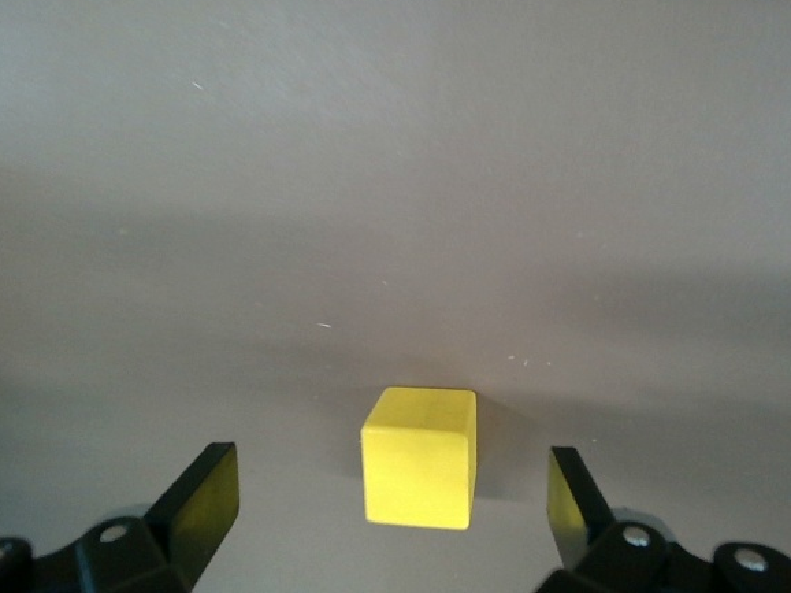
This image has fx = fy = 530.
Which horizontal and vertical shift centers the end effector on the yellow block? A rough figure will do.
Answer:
5 millimetres right / 36 millimetres down
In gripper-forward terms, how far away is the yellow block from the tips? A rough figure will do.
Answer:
approx. 72 millimetres
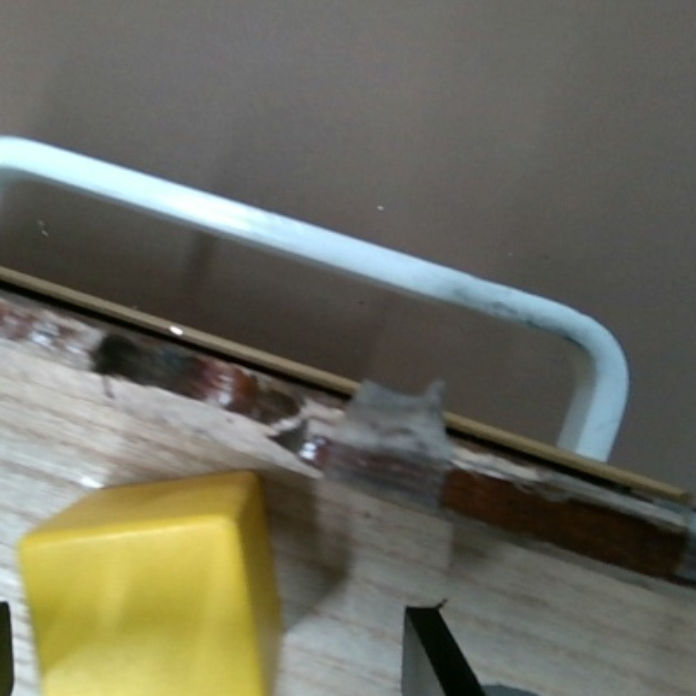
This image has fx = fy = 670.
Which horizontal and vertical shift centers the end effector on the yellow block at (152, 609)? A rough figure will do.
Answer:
11 millimetres left / 14 millimetres up
